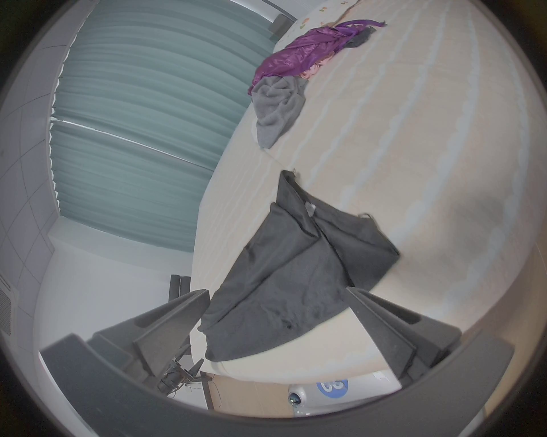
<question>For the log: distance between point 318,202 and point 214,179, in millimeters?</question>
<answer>approximately 1102 mm</answer>
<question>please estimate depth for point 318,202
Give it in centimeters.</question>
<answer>approximately 20.2 cm</answer>
